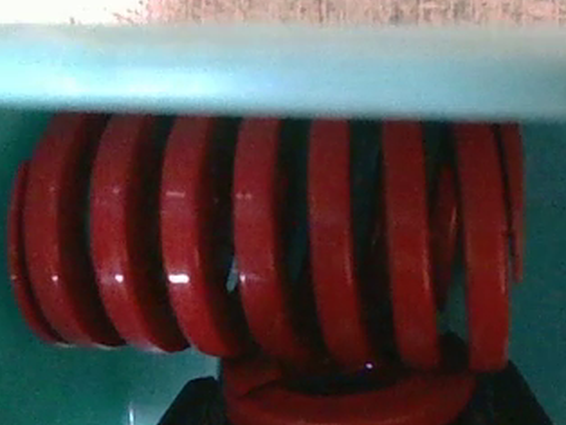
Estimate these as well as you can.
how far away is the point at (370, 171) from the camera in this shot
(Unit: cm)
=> 6.9 cm
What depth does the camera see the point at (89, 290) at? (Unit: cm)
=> 7.8 cm
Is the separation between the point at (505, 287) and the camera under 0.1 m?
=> yes
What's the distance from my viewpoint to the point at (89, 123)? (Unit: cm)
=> 7.8 cm
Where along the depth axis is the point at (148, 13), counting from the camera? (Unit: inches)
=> 3.7 in
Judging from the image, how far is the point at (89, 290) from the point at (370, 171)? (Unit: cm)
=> 3.3 cm
